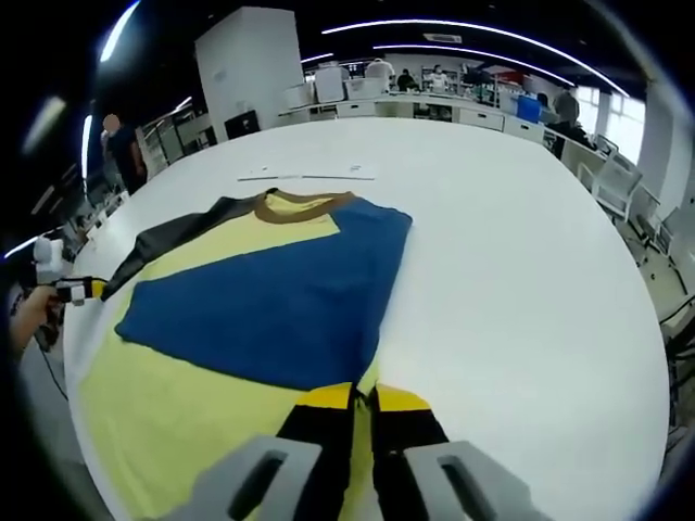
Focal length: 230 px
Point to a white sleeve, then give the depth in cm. No white sleeve in view.
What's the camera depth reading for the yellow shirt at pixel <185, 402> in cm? Approximately 11.4 cm.
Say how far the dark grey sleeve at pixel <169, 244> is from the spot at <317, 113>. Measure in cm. Approximately 383.4 cm.
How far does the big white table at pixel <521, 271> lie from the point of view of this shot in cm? Approximately 16.6 cm.
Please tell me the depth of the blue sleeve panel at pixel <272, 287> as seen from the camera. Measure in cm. Approximately 16.7 cm.
